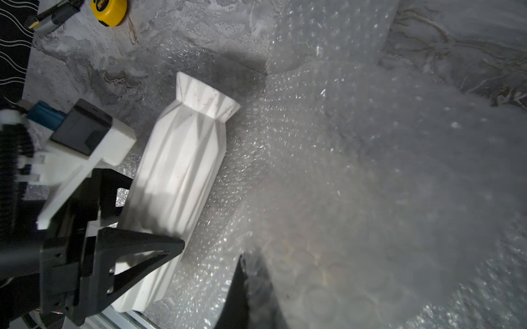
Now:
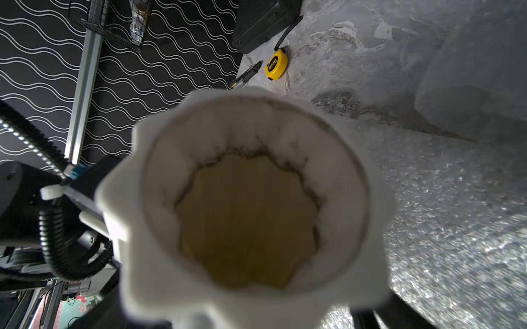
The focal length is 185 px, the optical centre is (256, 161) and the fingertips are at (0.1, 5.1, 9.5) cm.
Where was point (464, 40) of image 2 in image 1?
[295, 4]
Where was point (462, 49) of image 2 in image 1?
[295, 12]
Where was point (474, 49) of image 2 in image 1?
[303, 12]
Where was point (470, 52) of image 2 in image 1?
[300, 14]
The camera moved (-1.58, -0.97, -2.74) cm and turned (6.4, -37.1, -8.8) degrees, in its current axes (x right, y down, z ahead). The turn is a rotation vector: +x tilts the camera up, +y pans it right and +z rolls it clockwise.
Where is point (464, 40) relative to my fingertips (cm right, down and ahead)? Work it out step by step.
Same point in image 1: (295, 4)
Lens distortion: small
With the camera's turn undone = (295, 4) rotated by (-6.4, 37.1, 8.8) degrees = (492, -11)
Shift in y = -11 − 40 = -51 px
Pixels from centre = -11 − 161 = -172 px
Depth = (focal length × move down − pixels from centre × move ahead) ÷ shift = (185 × (-0.97) − (-172) × (-2.74)) ÷ (-51) = (-179.45 − 471.28) ÷ (-51) = -650.73 ÷ (-51) = 12.8 cm
Right of the camera ≈ 14.5 cm
Down from the camera ≈ -7.9 cm
Offset = (right, down, depth) − fingertips = (14.5, -7.9, 12.8) − (0.1, 5.1, 9.5) = (14.4, -13.0, 3.3) cm
If I closed now, would that point be between the fingertips? no
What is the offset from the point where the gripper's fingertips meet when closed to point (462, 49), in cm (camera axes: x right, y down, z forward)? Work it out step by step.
Same point in image 1: (295, 12)
Lens distortion: small
With the camera's turn undone = (295, 12) rotated by (-6.4, 37.1, 8.8) degrees = (491, 0)
Shift in y = 0 − 49 = -49 px
Pixels from centre = 0 − 161 = -161 px
Depth = (focal length × move down − pixels from centre × move ahead) ÷ shift = (185 × (-0.97) − (-161) × (-2.74)) ÷ (-49) = (-179.45 − 441.14) ÷ (-49) = -620.59 ÷ (-49) = 12.7 cm
Right of the camera ≈ 14.3 cm
Down from the camera ≈ -7.2 cm
Offset = (right, down, depth) − fingertips = (14.3, -7.2, 12.7) − (0.1, 5.1, 9.5) = (14.2, -12.3, 3.2) cm
If I closed now, would that point be between the fingertips? no
